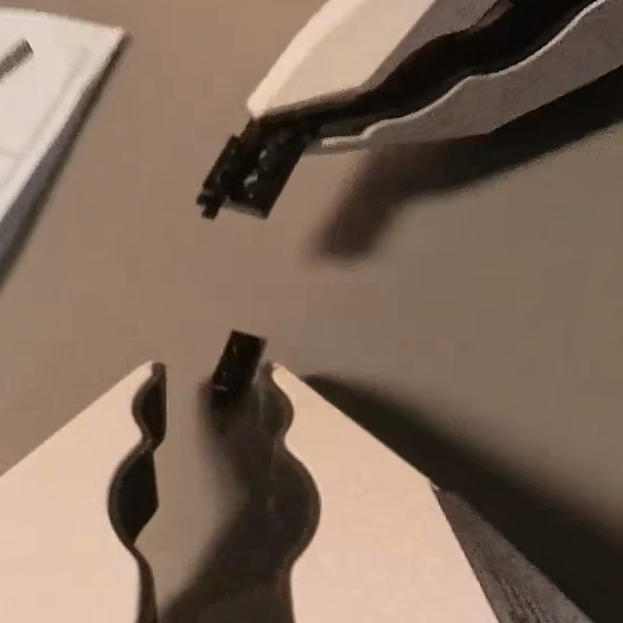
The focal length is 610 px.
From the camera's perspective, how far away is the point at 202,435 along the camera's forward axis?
156 mm

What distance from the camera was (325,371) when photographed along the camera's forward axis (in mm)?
168

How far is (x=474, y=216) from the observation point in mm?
198

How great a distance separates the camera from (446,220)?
0.645 feet

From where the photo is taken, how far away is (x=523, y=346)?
0.175 metres

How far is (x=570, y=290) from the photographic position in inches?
7.29

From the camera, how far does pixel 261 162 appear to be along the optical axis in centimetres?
15.1

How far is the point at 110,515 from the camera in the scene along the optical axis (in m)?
0.082
